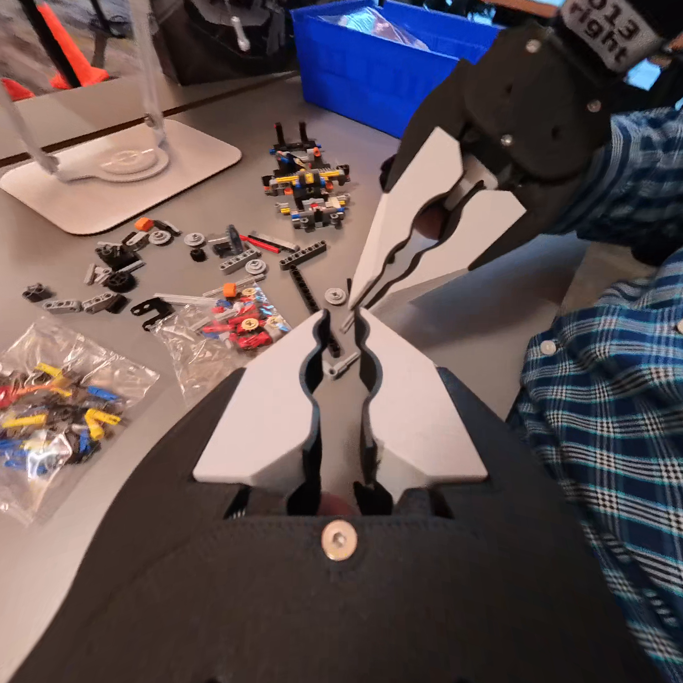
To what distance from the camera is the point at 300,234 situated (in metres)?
0.305

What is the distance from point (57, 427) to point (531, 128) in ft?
1.031

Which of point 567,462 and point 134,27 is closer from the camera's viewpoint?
point 567,462

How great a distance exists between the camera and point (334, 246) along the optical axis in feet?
0.983

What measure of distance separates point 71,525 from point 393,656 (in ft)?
0.677

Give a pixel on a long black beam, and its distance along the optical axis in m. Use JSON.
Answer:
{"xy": [306, 288], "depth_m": 0.254}

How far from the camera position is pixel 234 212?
31.8 cm

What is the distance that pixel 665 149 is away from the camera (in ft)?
0.652

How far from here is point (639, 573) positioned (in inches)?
4.67

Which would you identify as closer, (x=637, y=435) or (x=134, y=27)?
(x=637, y=435)

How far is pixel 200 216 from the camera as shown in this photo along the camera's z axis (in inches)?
12.22

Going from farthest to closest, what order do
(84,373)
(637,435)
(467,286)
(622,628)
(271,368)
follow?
(467,286) > (84,373) > (637,435) > (271,368) > (622,628)

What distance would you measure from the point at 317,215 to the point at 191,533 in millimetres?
299

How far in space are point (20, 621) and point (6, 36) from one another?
194.13 inches

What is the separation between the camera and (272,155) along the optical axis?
39.0 centimetres

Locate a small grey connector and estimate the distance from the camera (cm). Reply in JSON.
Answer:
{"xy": [340, 366], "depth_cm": 21.7}

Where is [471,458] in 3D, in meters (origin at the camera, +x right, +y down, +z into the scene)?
(0.030, 0.027, 0.067)

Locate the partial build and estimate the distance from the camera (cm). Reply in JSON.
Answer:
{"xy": [306, 188], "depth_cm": 32.5}

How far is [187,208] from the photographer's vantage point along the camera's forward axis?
1.039 feet

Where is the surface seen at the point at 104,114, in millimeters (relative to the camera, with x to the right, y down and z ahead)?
(-348, -333, 420)
